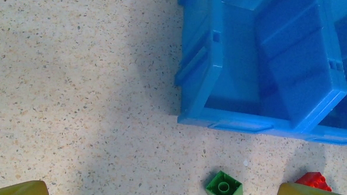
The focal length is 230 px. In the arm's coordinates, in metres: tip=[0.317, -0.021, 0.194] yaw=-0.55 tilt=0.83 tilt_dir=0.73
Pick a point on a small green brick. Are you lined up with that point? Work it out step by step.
Small green brick: at (224, 190)
Going straight down, the gripper lands at: (114, 188)
Gap right in the picture: about 0.133 m
Gap up in the picture: about -0.001 m
Picture right, in the arm's axes = (cos(yaw), sin(yaw)) = (cos(-0.55), sin(-0.55)) = (0.853, -0.523)
Picture up, in the arm's axes = (-sin(yaw), cos(yaw)) = (0.523, 0.853)
Move = gap right * picture right + gap up * picture up = 0.133 * (0.853, -0.523) + (-0.001) * (0.523, 0.853) = (0.113, -0.070) m
New position = tip + move = (0.317, -0.021) + (0.113, -0.070) = (0.430, -0.091) m
Distance to move = sqrt(0.113^2 + (-0.070)^2) = 0.133 m
Lined up (within 0.02 m)? 0.133 >= 0.02, so no
